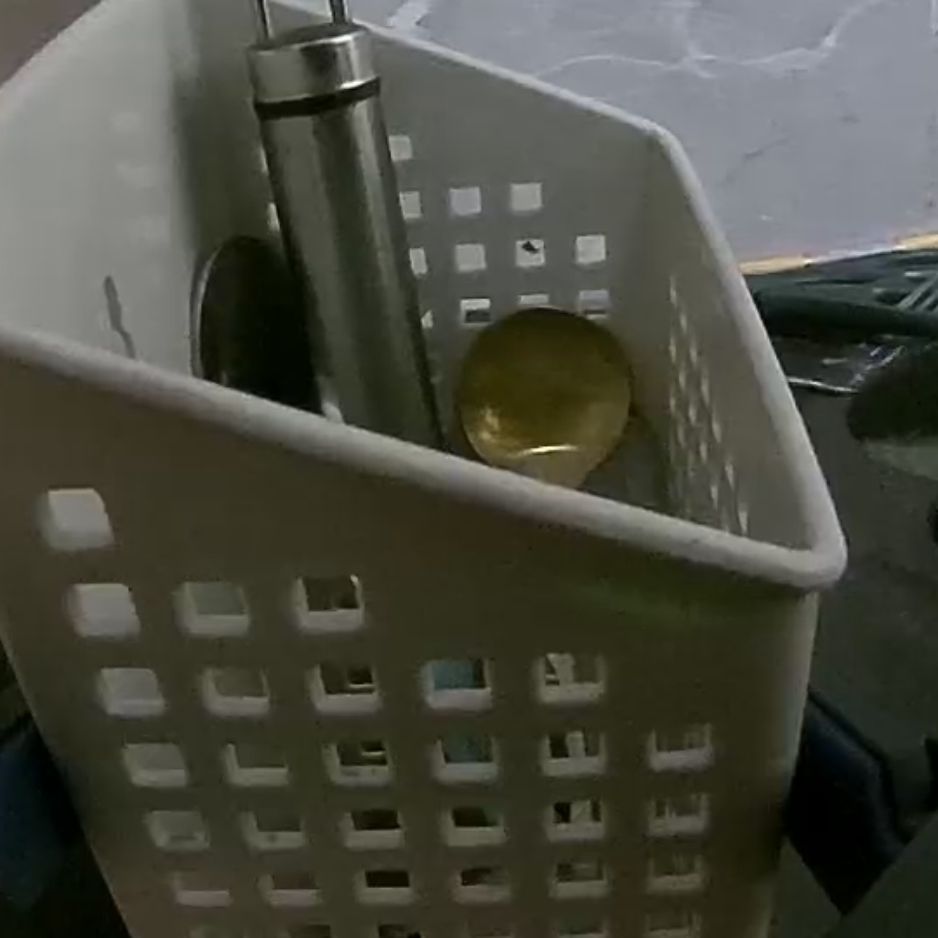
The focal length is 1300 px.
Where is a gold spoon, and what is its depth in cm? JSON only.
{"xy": [542, 389], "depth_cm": 19.4}
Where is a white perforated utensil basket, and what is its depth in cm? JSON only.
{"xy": [388, 624], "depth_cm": 10.6}
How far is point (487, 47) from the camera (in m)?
0.411
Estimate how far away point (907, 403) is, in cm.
37.5
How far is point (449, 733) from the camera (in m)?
0.110
